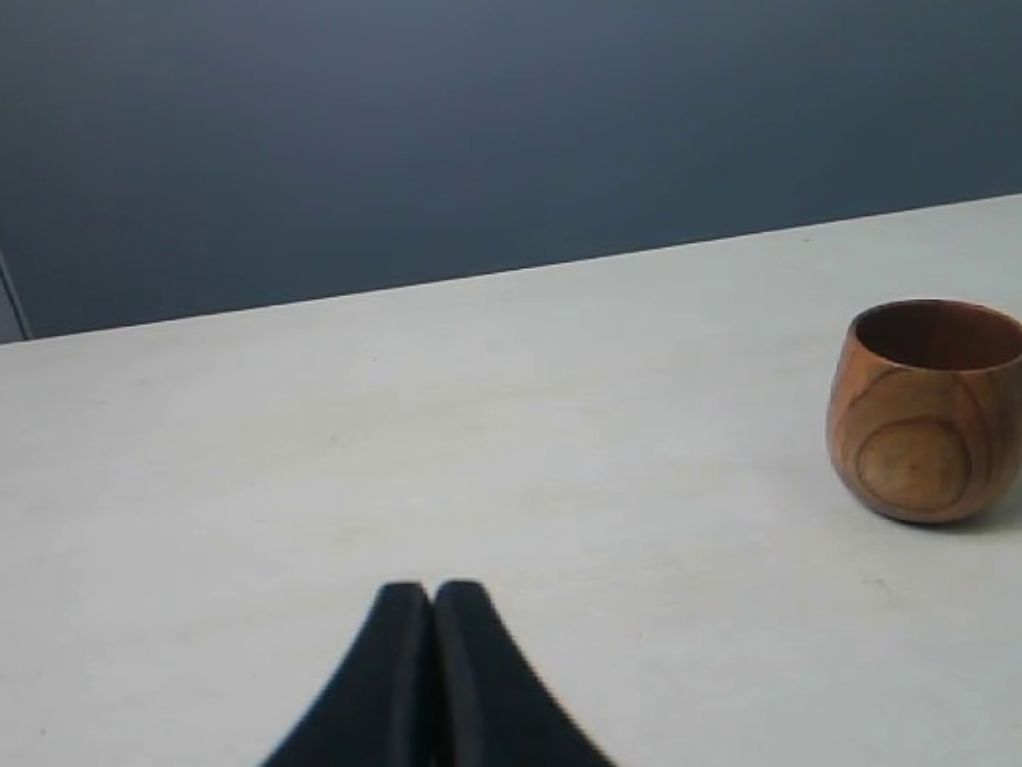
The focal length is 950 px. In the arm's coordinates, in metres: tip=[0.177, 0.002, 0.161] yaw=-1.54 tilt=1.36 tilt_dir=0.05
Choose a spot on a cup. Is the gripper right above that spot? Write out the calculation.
Cup: at (932, 410)
Going straight down, the gripper lands: below the image
Gap right in the image ≈ 0.184 m
Gap up in the image ≈ 0.220 m
Image right, in the arm's axes = (cos(yaw), sin(yaw)) = (cos(-1.54), sin(-1.54)) = (0.031, -1.000)
Image up, in the arm's axes = (-sin(yaw), cos(yaw)) = (1.000, 0.031)
Move = gap right · image right + gap up · image up = 0.184 · (0.031, -1.000) + 0.220 · (1.000, 0.031) = (0.226, -0.177) m
Goal = tip + move = (0.177, 0.002) + (0.226, -0.177) = (0.403, -0.175) m
Length of the move = √(0.226² + (-0.177)²) = 0.287 m
Lined up (within 0.02 m)? 0.287 ≥ 0.02, so no
